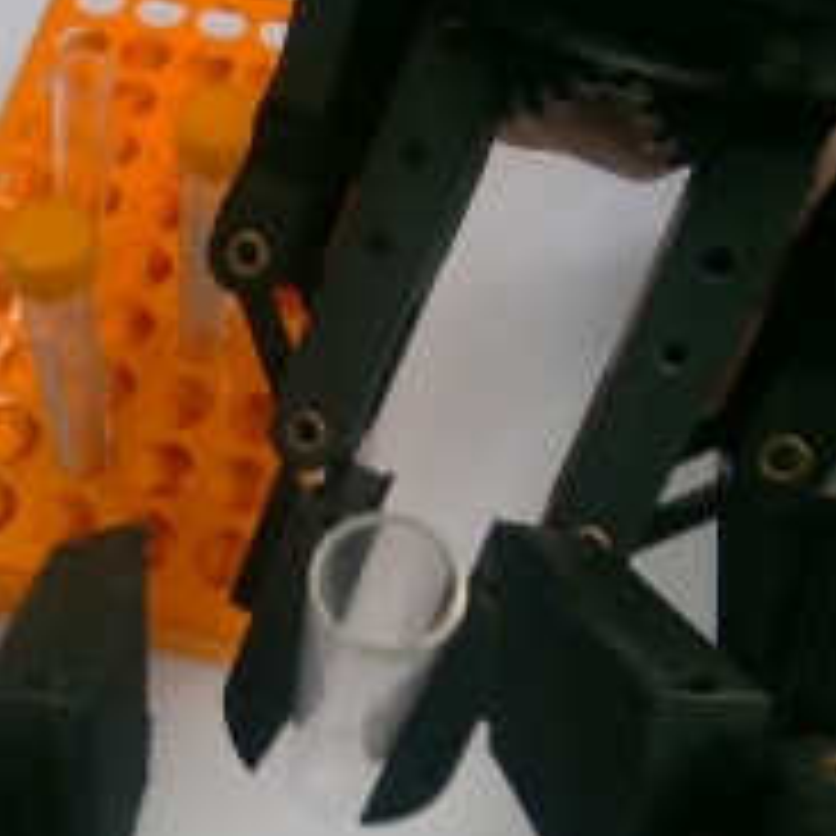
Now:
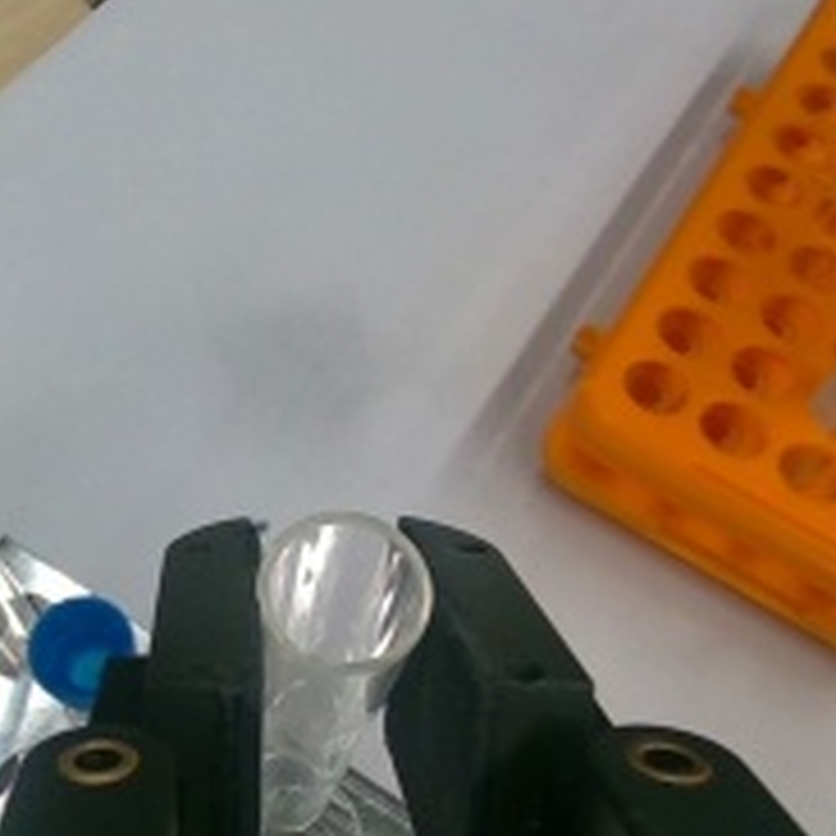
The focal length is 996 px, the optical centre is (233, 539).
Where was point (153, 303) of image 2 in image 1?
out of view
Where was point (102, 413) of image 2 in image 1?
out of view
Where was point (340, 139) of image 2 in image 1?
out of view
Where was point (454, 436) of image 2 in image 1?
out of view
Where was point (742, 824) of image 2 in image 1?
on the gripper
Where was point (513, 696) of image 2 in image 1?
on the gripper
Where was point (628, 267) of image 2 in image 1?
out of view
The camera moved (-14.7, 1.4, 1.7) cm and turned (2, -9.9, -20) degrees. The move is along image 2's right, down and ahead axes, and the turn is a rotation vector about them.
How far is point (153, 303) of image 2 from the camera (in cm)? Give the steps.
In image 1: out of view, so can't triangulate
Estimated depth ≈ 33.1 cm
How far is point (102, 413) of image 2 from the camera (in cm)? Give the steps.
In image 1: out of view, so can't triangulate
Estimated depth ≈ 31.3 cm
